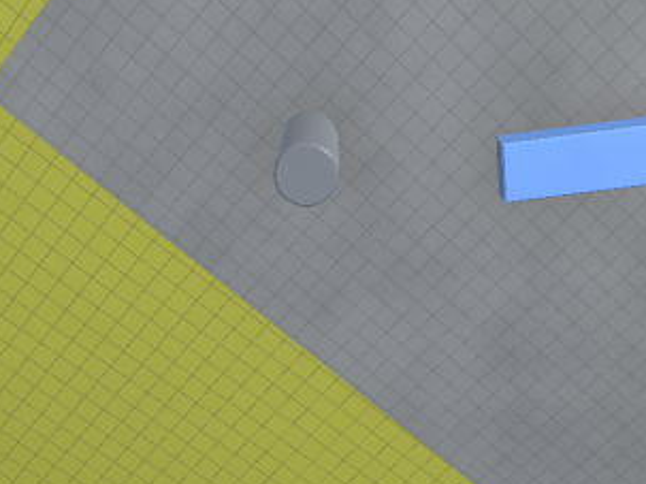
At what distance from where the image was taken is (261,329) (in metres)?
0.487

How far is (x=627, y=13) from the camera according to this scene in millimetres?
431

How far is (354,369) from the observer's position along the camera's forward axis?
1.616ft

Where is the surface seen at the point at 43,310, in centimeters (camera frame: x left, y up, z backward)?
(14.6, -3.6, -48.4)

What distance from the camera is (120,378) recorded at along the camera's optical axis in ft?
1.631

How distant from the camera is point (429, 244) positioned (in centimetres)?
46.8

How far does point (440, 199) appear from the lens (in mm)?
460

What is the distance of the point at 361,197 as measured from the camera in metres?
0.460

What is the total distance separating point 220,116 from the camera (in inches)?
17.61
